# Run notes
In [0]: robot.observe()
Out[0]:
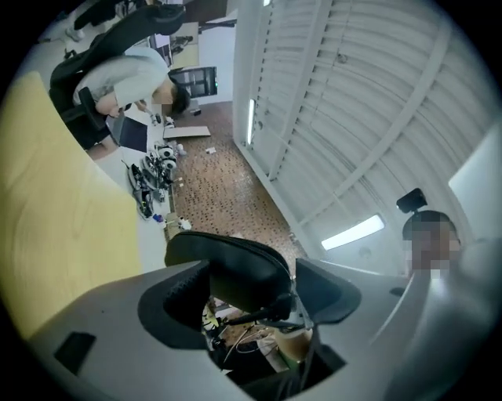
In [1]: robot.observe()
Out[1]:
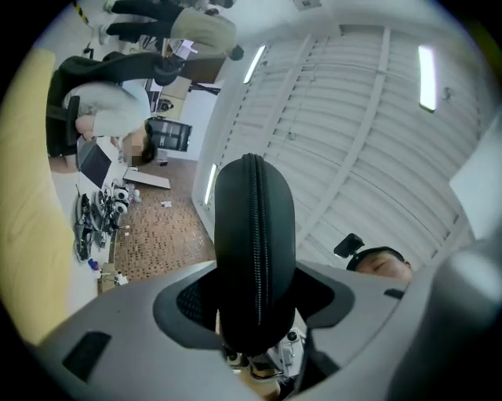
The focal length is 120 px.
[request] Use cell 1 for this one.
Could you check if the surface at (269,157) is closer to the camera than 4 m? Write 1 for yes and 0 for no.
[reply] 1
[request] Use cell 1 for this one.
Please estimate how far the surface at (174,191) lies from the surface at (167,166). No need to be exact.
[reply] Approximately 2.7 m.
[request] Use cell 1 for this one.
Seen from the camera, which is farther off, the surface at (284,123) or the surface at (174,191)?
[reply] The surface at (174,191) is the farther one.
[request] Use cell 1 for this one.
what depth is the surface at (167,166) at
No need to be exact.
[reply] I'd estimate 5.5 m.
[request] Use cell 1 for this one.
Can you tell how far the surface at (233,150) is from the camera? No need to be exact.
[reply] About 3.0 m.
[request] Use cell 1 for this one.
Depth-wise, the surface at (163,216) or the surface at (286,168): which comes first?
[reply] The surface at (286,168) is closer.
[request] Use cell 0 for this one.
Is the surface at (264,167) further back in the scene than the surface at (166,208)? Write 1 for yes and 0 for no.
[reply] 1
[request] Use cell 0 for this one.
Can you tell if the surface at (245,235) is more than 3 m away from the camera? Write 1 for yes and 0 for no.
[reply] 0
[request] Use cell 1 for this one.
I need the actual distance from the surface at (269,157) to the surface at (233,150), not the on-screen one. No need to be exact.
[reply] Just about 1.3 m.
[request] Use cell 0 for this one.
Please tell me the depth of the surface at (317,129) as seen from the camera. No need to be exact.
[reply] Roughly 1.7 m from the viewpoint.
